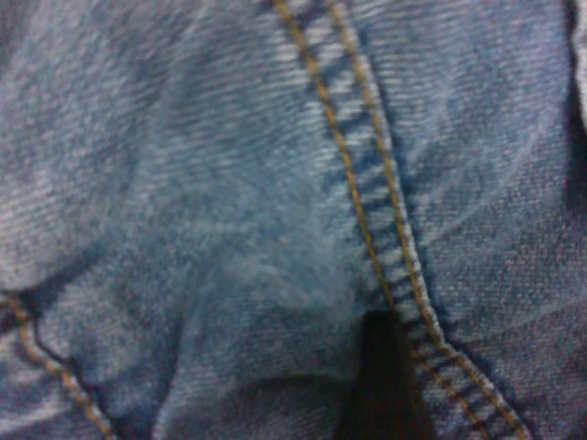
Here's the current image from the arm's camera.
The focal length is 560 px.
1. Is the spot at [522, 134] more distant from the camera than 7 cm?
Yes
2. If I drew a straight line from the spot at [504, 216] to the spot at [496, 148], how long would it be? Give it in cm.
1.4
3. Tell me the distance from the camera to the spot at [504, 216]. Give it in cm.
11.7
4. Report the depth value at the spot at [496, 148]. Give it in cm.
11.5
